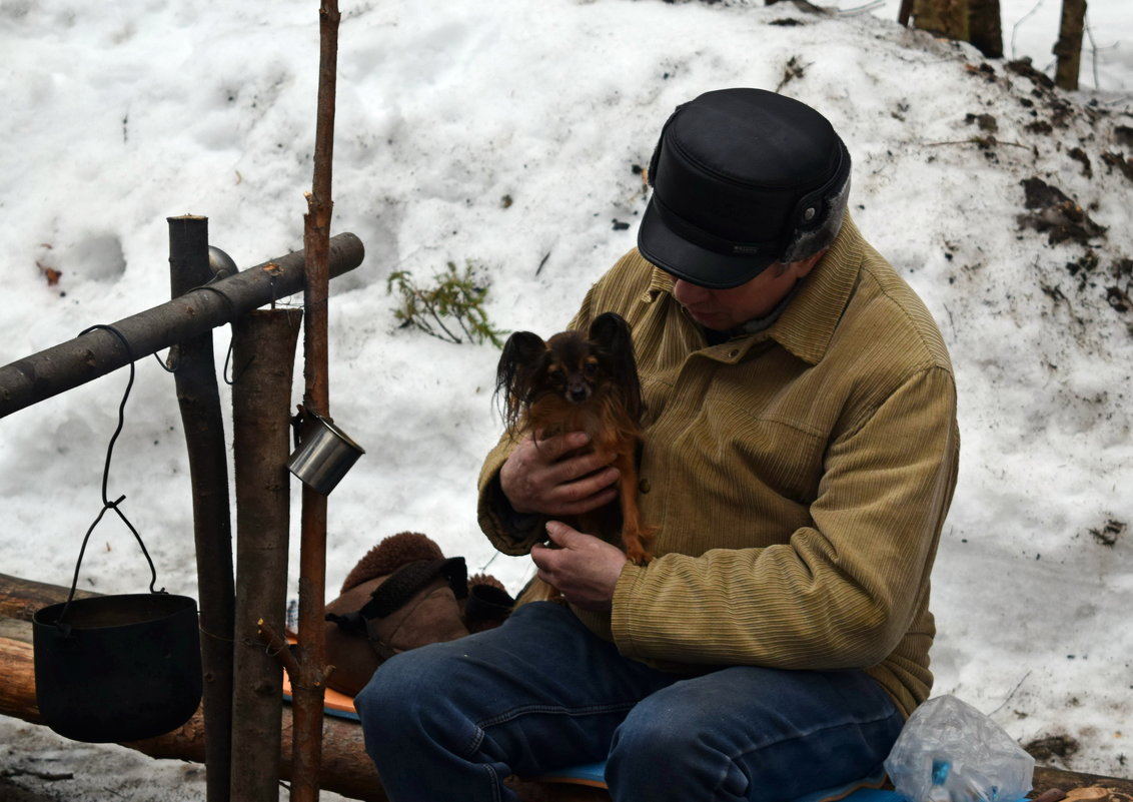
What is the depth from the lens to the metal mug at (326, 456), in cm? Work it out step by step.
Opposite edges: (293, 417), (352, 468)
True size across the line of sight ≈ 17.0 cm
Size in pixels = √((352 − 293)² + (468 − 417)²) = 78 px
Focal length ≈ 1210 px
Distance from the camera = focal length × true size / size in pixels = 1210 × 17.0 / 78 = 263.7 cm
